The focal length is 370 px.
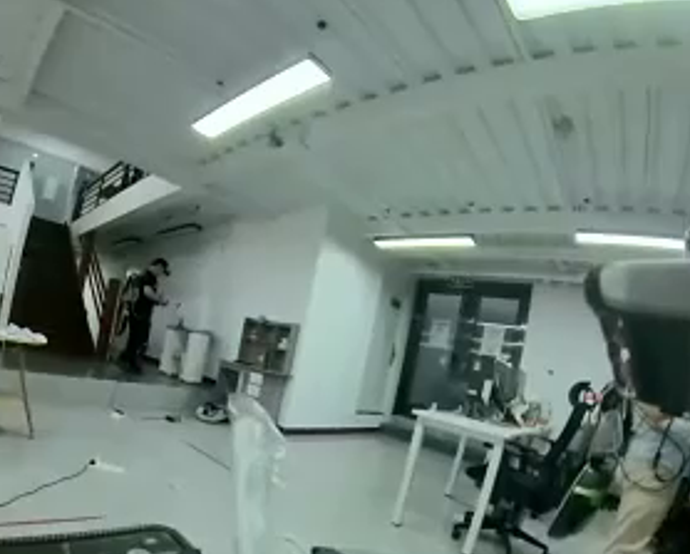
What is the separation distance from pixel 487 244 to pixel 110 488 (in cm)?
479.9

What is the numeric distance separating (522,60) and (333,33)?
1.118 m

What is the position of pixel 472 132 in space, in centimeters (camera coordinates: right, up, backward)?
(100.5, 113.9, -299.3)

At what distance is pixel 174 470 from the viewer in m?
2.142

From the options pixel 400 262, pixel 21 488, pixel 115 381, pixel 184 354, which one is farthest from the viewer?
pixel 400 262

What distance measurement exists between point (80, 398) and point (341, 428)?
3.472 m

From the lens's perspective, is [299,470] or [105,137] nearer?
[299,470]

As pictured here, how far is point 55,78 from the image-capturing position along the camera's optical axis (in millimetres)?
2585

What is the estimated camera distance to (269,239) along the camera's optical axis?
197.55 inches

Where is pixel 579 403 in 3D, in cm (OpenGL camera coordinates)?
(139.3, -65.9, -200.1)

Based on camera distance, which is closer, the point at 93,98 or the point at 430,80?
the point at 430,80

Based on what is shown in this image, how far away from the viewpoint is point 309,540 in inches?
66.01

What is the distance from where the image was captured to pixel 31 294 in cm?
534.3

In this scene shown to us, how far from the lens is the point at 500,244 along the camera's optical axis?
480.9 centimetres

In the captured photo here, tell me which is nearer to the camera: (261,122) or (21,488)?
(21,488)

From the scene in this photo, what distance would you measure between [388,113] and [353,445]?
11.718 feet

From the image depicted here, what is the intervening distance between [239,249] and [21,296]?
4194 mm

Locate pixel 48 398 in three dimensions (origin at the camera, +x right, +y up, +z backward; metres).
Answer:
(-2.824, -1.050, -2.742)

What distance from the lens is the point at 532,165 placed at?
3.204 metres

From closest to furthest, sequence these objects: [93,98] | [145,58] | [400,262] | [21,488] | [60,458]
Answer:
[21,488]
[60,458]
[145,58]
[93,98]
[400,262]

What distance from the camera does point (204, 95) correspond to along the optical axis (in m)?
2.942

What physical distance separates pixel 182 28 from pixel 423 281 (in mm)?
5074

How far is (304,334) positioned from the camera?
14.292ft
